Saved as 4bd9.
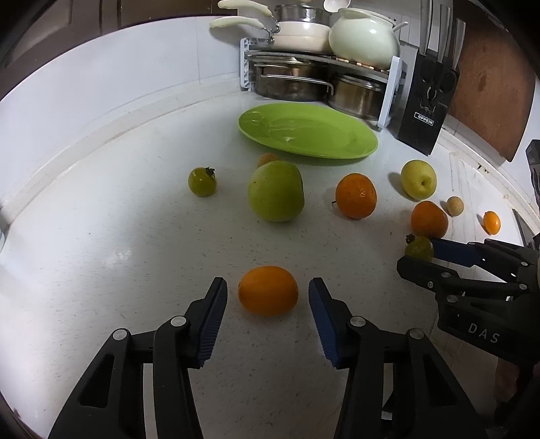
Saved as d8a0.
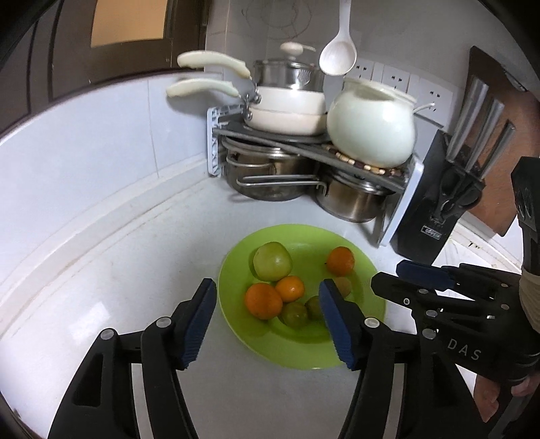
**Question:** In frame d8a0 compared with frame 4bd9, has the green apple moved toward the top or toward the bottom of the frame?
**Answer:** toward the bottom

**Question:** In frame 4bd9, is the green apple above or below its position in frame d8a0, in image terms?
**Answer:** above

